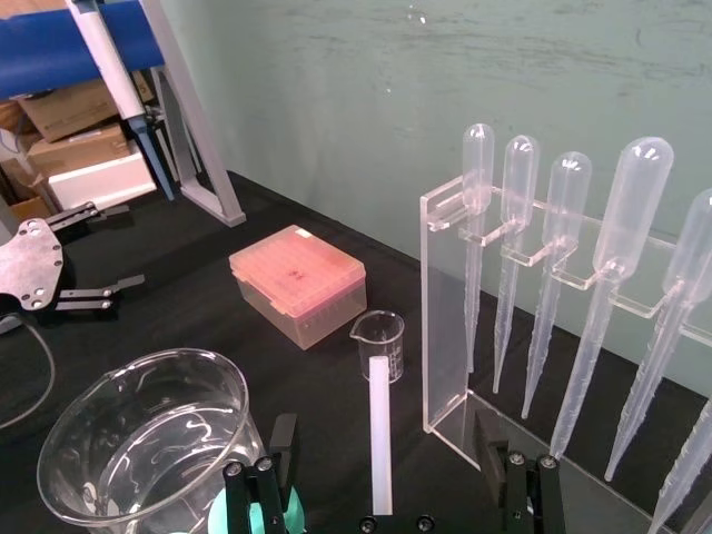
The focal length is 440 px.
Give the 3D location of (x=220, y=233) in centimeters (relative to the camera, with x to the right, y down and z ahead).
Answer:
(-18.7, -5.5, 58.7)

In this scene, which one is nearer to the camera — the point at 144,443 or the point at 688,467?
the point at 688,467

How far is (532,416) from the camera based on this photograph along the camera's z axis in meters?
0.320

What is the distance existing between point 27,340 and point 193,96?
0.330m

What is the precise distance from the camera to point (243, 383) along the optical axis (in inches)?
8.78

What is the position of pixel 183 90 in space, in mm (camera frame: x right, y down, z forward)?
(-213, -221, 524)

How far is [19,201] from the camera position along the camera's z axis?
1772mm

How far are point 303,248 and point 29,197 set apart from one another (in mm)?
1882

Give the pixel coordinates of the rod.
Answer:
[379,435]

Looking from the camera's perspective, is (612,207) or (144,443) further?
(144,443)

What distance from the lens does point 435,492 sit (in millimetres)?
283

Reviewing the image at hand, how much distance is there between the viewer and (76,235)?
353 millimetres

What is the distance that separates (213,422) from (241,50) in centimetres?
104.6

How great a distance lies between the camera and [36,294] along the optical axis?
0.299m

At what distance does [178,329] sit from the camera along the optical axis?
43.7 cm

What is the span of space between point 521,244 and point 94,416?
229 mm

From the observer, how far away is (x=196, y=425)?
0.834 feet

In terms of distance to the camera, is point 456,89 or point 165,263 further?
point 456,89
